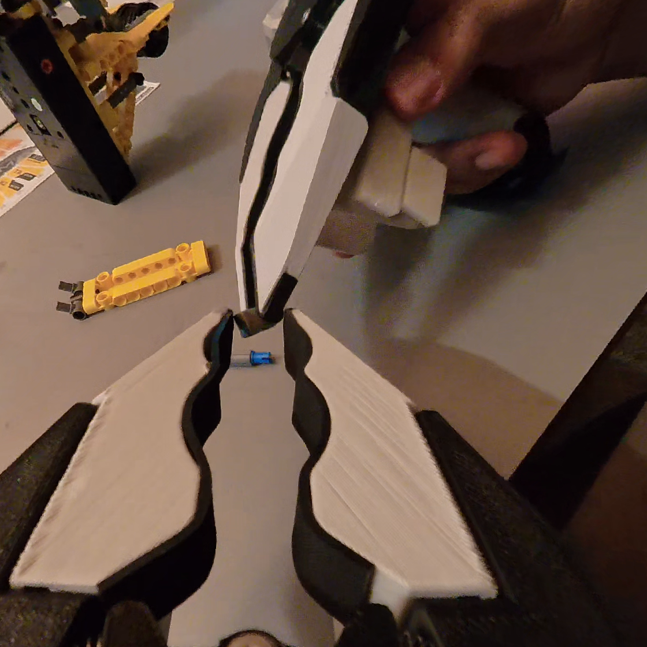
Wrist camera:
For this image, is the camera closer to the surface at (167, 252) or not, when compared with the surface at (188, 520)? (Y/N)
N
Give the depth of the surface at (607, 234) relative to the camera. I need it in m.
about 0.220 meters
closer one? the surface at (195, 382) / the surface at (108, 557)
the surface at (108, 557)
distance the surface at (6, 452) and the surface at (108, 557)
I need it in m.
about 0.180 meters
